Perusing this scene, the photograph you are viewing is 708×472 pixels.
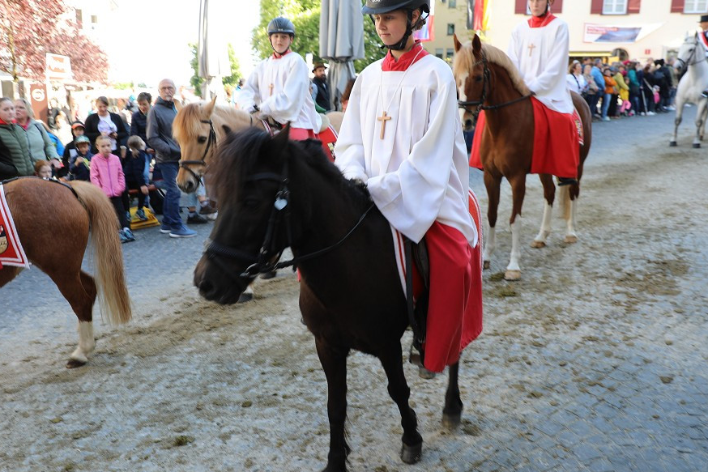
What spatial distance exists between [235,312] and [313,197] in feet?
11.4

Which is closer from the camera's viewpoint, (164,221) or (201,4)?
(164,221)

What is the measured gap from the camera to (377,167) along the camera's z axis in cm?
304

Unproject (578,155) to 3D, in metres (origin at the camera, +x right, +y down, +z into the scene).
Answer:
(2.76, -1.00, 7.18)

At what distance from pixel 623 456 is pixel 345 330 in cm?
180

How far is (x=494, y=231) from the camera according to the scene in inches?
267

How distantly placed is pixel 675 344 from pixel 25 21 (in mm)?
14684

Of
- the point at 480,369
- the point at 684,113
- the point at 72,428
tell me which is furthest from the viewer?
the point at 684,113

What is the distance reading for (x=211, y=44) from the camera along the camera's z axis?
1201 cm

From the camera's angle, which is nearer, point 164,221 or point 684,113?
point 164,221

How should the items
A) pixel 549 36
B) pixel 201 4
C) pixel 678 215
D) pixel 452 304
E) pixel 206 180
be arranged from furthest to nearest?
1. pixel 201 4
2. pixel 678 215
3. pixel 549 36
4. pixel 452 304
5. pixel 206 180

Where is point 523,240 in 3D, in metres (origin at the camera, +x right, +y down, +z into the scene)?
(2.27, 0.06, 7.80)

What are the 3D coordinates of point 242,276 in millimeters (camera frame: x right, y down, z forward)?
(-444, 161, 2255)

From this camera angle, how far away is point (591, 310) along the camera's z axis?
542 cm

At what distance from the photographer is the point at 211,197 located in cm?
241

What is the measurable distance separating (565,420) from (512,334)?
1.31 meters

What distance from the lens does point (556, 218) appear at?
29.7ft

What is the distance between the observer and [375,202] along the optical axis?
272 cm

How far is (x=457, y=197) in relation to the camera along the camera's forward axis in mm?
2920

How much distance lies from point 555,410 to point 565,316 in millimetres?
1687

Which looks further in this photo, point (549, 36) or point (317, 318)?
point (549, 36)

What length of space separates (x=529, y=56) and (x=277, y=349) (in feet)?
14.8

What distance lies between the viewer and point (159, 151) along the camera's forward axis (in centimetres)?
850
